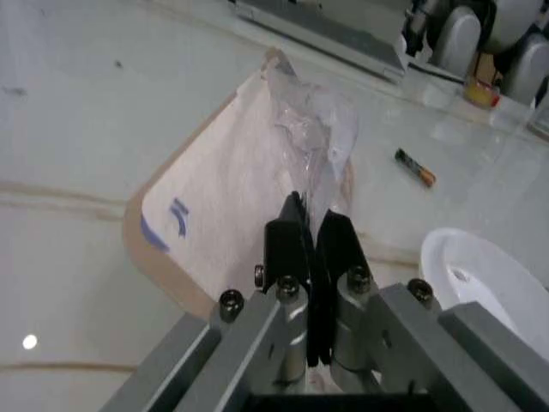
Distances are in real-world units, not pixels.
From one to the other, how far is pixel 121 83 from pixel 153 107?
45mm

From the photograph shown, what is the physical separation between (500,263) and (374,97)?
0.275 m

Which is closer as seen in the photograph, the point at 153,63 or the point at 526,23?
the point at 153,63

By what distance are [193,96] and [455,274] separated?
25.9 centimetres

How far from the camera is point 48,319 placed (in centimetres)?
12.3

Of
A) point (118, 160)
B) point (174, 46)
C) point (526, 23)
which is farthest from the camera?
point (526, 23)

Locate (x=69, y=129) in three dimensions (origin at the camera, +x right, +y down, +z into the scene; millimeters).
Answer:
(-154, -44, 209)

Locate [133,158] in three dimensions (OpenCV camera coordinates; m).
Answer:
(-0.103, -0.027, 0.206)

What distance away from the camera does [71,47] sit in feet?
0.956

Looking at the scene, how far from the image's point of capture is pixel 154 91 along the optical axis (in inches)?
10.85

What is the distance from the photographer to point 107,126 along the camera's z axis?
0.222 meters

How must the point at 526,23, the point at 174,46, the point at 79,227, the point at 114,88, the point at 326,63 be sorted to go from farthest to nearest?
the point at 526,23
the point at 326,63
the point at 174,46
the point at 114,88
the point at 79,227

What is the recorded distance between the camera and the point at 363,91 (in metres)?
0.432

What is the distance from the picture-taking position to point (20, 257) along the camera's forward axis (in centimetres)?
13.8

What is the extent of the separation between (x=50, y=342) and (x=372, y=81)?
48.8cm

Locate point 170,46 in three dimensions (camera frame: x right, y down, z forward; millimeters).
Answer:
(-133, -155, 360)

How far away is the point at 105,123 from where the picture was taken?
0.224m

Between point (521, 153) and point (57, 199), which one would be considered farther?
point (521, 153)

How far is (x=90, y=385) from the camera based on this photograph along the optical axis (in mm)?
112

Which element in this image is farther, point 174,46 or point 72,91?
point 174,46

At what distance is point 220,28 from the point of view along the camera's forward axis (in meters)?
0.461

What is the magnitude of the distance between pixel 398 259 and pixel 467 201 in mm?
145

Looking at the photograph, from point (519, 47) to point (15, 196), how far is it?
101.6 cm
